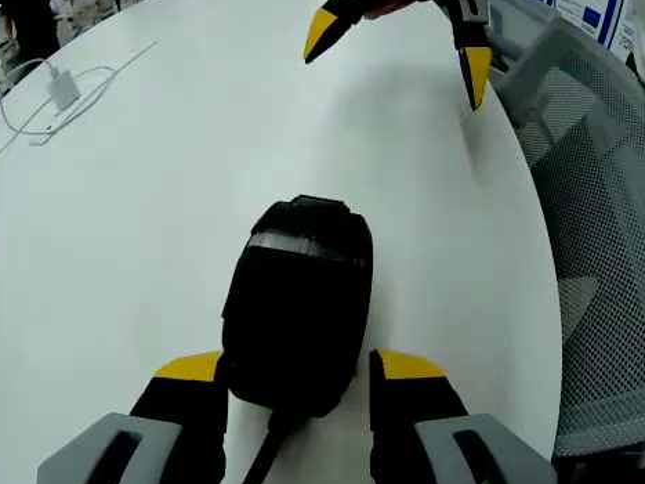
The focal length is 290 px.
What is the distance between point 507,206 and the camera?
8.37 inches

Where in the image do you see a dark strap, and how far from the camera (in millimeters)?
[263,462], 116 millimeters

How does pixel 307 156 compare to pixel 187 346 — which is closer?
pixel 187 346

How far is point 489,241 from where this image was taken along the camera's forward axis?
0.195 meters

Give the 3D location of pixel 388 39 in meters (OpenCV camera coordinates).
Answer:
(0.114, -0.328, 0.387)

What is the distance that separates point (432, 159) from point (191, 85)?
29.2cm

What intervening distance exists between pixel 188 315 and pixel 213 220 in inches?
2.80

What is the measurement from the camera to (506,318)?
16.5 centimetres

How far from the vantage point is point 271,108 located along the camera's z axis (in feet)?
0.878

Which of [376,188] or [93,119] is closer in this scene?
[376,188]

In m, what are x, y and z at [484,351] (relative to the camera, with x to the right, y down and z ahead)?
(0.101, 0.070, 0.154)

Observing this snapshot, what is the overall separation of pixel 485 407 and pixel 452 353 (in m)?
0.044

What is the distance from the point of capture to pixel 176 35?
1.353ft

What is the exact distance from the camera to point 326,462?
122mm

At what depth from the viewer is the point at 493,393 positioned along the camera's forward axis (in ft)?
0.461

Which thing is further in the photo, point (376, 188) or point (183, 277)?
point (376, 188)

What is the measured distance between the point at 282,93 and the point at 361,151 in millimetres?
121

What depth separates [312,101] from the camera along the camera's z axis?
0.276 metres
